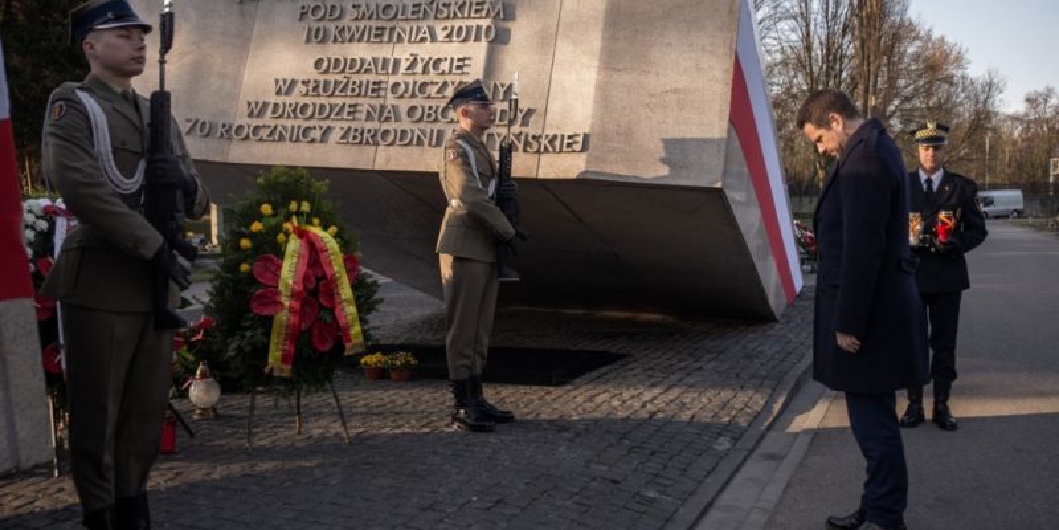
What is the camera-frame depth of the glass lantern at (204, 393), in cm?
602.3
